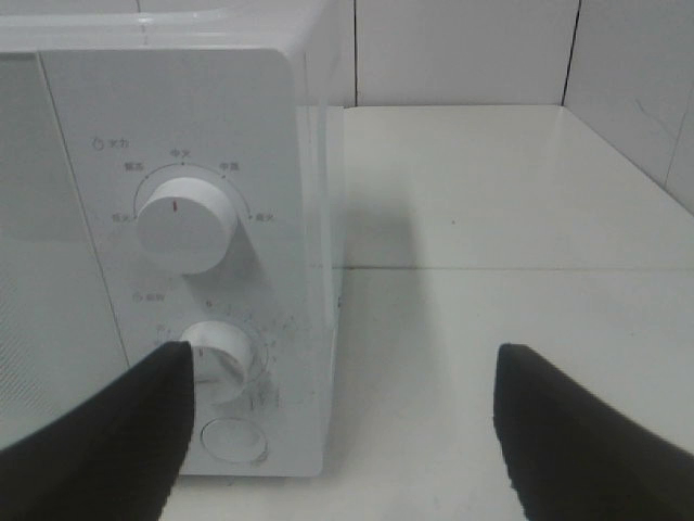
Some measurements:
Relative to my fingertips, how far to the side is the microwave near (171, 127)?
That's 6.5 cm to the left.

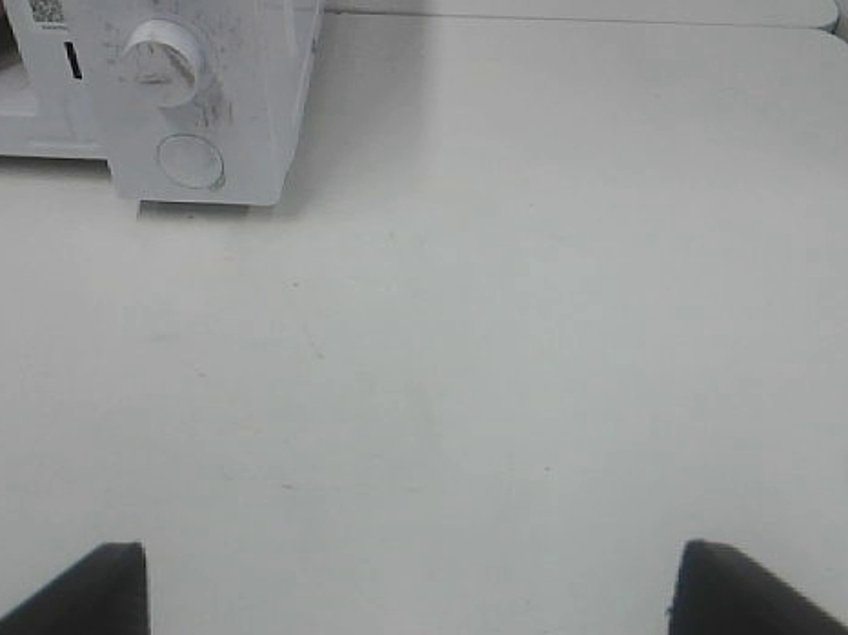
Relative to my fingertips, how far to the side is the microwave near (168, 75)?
That's 11.0 cm to the left.

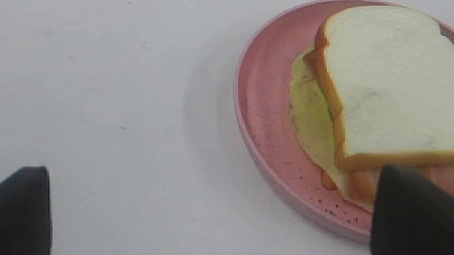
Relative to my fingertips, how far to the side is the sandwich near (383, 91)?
That's 12.1 cm to the right.

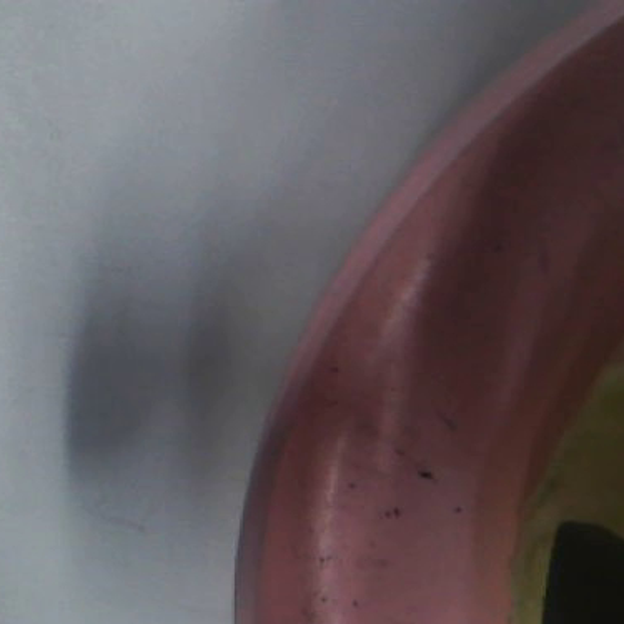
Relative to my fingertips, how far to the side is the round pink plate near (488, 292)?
That's 3.7 cm to the right.

